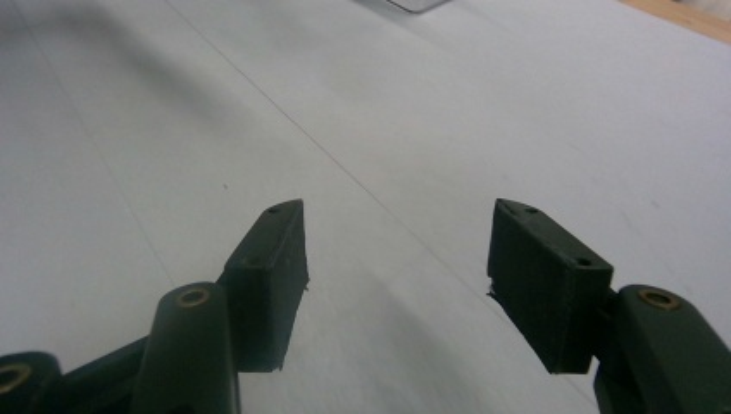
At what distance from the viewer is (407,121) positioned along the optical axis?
0.213 m

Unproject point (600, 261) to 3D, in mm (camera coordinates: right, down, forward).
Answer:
(44, 10, 69)

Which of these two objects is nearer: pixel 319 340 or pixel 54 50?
pixel 319 340

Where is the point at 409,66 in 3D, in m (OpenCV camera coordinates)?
(0.029, -0.092, 0.247)

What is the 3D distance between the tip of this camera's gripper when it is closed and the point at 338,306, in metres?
0.051

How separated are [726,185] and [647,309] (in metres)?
0.194

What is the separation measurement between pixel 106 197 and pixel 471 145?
18.4cm

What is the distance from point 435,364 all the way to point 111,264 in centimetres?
13.6

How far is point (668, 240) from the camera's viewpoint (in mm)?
171

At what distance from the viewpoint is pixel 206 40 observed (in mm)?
259

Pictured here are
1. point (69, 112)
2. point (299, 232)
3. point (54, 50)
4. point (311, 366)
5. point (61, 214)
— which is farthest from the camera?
point (54, 50)

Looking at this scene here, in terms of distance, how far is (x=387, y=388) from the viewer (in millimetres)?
130

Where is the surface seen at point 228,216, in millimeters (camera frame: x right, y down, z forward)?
(-62, 5, 170)

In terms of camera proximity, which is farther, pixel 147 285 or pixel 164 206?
pixel 164 206

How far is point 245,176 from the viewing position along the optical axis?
0.606 feet

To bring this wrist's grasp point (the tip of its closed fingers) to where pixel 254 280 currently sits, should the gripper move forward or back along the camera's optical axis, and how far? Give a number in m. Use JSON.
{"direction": "back", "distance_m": 0.043}

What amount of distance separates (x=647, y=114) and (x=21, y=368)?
29.0cm

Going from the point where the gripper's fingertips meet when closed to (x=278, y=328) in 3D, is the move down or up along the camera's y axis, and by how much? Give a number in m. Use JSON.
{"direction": "down", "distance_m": 0.018}

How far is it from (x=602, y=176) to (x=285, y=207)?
174 millimetres

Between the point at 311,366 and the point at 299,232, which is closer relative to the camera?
the point at 299,232

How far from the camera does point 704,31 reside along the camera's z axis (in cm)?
32.9

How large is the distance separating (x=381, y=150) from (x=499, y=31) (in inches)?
6.20

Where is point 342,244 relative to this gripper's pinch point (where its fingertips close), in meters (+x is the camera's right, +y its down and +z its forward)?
(-0.019, 0.010, 0.052)

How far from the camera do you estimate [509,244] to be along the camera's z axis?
9.0 cm

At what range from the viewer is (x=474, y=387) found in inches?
5.17

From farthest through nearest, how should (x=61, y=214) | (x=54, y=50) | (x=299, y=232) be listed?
(x=54, y=50)
(x=61, y=214)
(x=299, y=232)

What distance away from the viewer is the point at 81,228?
0.164m
